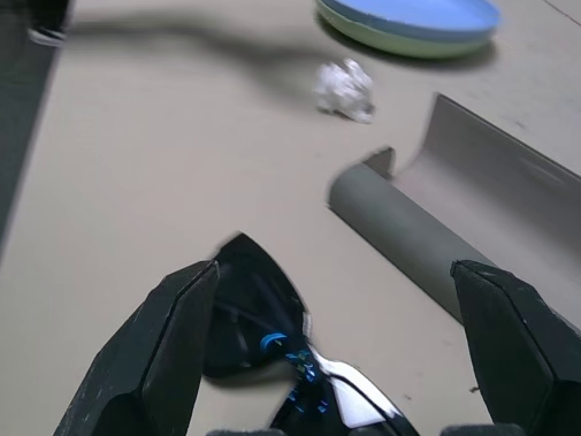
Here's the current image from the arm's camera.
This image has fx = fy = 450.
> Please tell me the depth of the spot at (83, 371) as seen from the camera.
Roughly 0.171 m from the viewpoint.
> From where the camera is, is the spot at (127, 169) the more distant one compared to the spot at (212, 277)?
yes
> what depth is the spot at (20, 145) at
It's about 1.291 m away.
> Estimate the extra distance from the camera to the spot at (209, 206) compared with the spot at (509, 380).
Looks like 0.156 m.
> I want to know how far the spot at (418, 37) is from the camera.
0.395 m, roughly.
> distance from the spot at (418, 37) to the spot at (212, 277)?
About 0.352 m apart.
